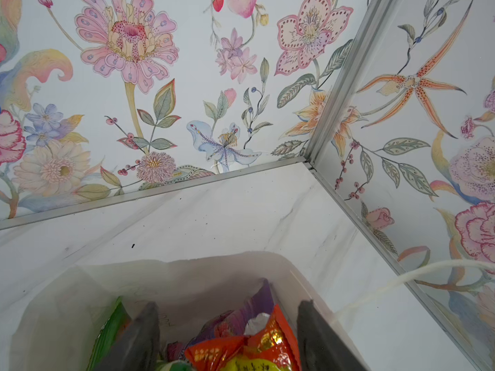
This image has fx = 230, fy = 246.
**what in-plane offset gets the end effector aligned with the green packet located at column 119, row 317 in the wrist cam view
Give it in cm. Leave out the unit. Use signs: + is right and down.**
-9.3, +9.3

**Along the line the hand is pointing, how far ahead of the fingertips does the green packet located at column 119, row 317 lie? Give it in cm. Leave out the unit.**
6.4

